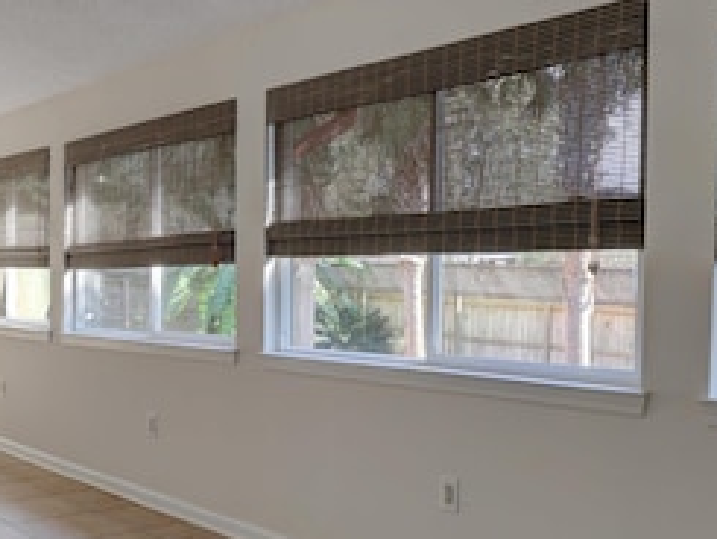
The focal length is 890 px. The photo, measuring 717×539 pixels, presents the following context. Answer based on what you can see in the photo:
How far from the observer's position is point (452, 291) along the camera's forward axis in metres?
3.36

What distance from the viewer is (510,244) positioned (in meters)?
3.04

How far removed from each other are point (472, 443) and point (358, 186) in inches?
44.6

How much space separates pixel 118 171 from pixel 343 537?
2.51 meters

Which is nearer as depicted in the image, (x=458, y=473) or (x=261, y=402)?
(x=458, y=473)

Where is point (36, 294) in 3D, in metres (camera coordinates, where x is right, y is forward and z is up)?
(-2.21, 5.96, -0.18)

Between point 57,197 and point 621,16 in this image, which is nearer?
point 621,16

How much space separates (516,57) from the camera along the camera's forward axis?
305cm

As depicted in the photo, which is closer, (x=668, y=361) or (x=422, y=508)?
(x=668, y=361)

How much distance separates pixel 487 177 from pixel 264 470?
169 centimetres

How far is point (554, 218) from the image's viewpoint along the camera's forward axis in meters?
2.92

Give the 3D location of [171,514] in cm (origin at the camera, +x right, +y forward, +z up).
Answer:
(-96, 440, -125)

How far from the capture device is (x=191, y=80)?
174 inches

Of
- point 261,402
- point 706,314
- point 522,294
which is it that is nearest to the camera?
point 706,314

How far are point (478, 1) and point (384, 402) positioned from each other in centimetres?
150

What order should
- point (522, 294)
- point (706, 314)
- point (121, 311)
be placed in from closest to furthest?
1. point (706, 314)
2. point (522, 294)
3. point (121, 311)

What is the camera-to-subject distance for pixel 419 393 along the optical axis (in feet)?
10.8

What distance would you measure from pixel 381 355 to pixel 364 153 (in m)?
0.81

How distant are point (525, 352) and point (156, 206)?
7.68ft

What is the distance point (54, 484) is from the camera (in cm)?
502

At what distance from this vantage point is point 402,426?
336 cm

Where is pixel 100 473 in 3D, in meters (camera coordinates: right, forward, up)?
(-1.49, 4.96, -1.17)

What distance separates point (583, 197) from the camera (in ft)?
9.41
